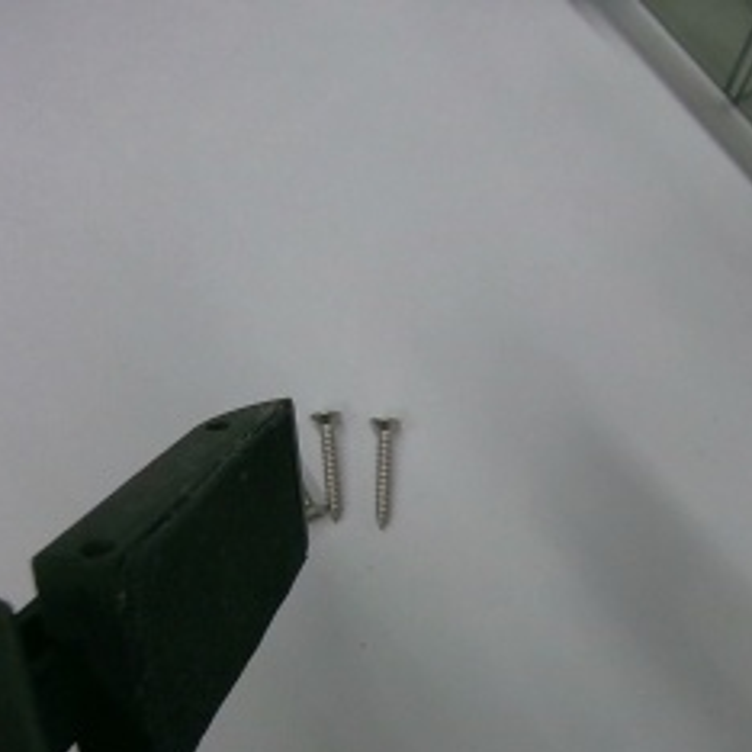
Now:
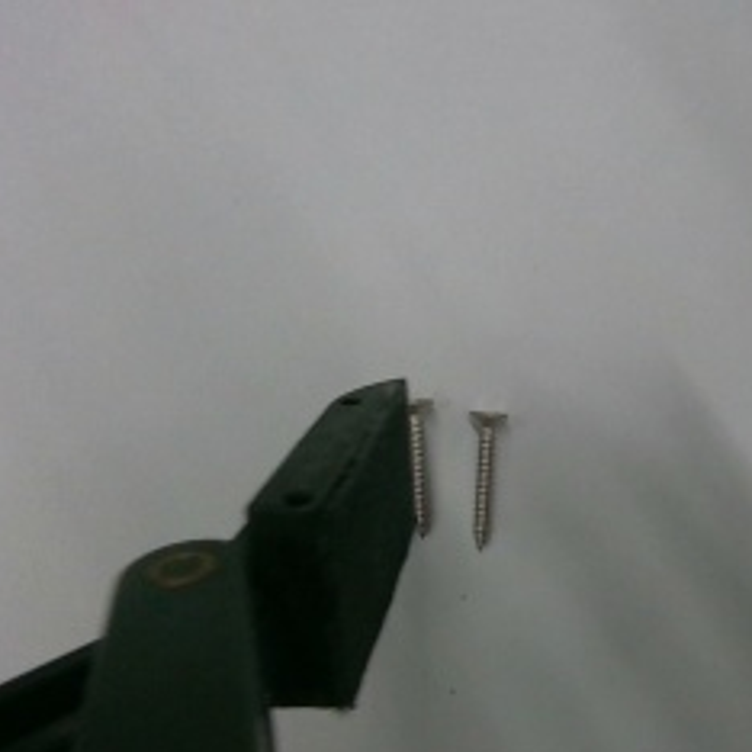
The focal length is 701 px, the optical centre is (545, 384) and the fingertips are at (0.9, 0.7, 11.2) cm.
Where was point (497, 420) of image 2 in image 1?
[393, 424]
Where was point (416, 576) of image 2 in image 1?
[326, 554]
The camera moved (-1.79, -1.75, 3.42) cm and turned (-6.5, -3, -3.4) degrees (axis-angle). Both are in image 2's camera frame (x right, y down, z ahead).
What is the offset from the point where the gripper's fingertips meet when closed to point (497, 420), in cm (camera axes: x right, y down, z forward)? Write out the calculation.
Same point in image 1: (393, 424)
Lens distortion: small
Corrected for the turn = (393, 424) rotated by (6.5, 3, 3.4) degrees = (431, 336)
Shift in y = 336 - 420 = -84 px
Pixels from centre = 336 - 384 = -48 px
Depth = (focal length * move down - pixels from centre * move ahead) / shift = (701 * (-1.75) - (-48) * 3.42) / (-84) = (-1226.75 - (-164.16)) / (-84) = -1062.59 / (-84) = 12.6 cm
Right of the camera = (x - centre x) * depth / focal length = (497 - 545) * 12.6 / 701 = -0.9 cm
Down from the camera = (y - centre y) * depth / focal length = (420 - 384) * 12.6 / 701 = 0.6 cm
From the fingertips = (right, down, depth) - fingertips = (-0.9, 0.6, 12.6) - (0.9, 0.7, 11.2) = (-1.8, -0.1, 1.4) cm
Between the fingers? maybe
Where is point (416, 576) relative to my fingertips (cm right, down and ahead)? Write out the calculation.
Same point in image 1: (326, 554)
Lens distortion: small
Corrected for the turn = (326, 554) rotated by (6.5, 3, 3.4) degrees = (363, 458)
Shift in y = 458 - 576 = -118 px
Pixels from centre = 458 - 384 = 74 px
Depth = (focal length * move down - pixels from centre * move ahead) / shift = (701 * (-1.75) - 74 * 3.42) / (-118) = (-1226.75 - 253.08) / (-118) = -1479.83 / (-118) = 12.5 cm
Right of the camera = (x - centre x) * depth / focal length = (416 - 545) * 12.5 / 701 = -2.3 cm
Down from the camera = (y - centre y) * depth / focal length = (576 - 384) * 12.5 / 701 = 3.4 cm
From the fingertips = (right, down, depth) - fingertips = (-2.3, 3.4, 12.5) - (0.9, 0.7, 11.2) = (-3.2, 2.7, 1.3) cm
Between the fingers? no
